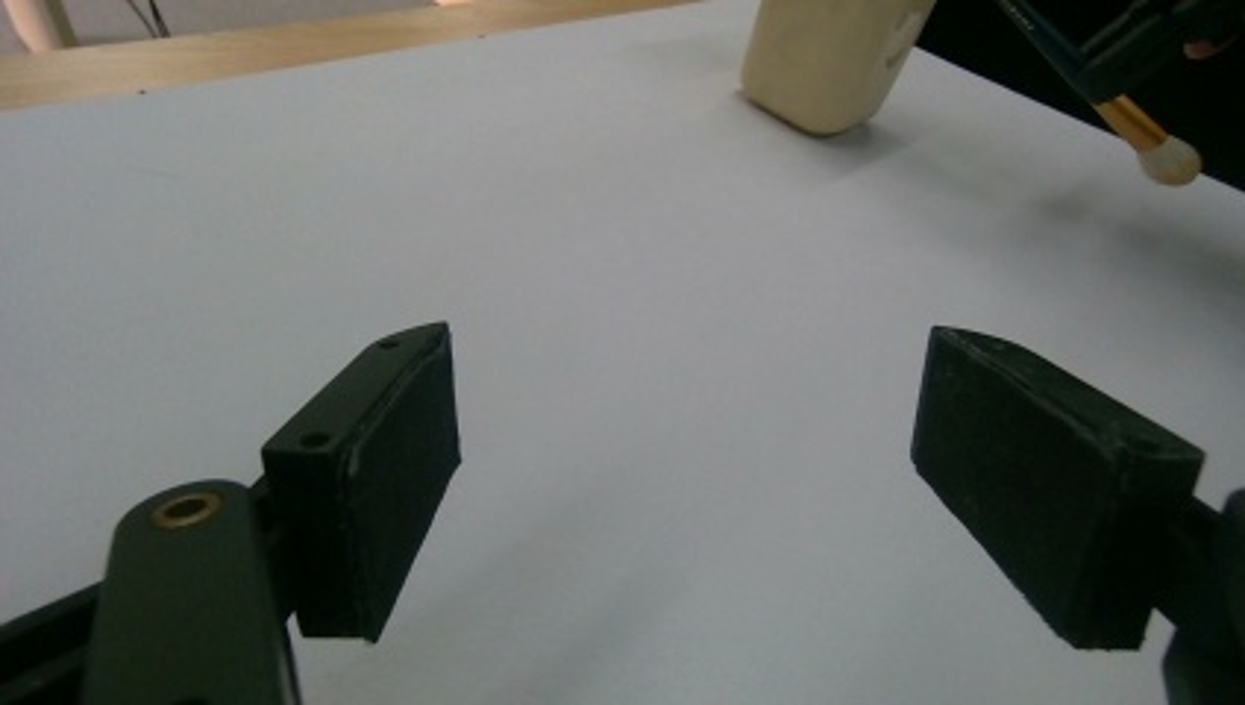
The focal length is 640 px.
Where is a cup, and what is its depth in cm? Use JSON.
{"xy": [829, 57], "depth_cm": 37.5}
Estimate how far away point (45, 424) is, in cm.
17.5
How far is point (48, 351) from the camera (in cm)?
19.1
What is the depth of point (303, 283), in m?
0.233
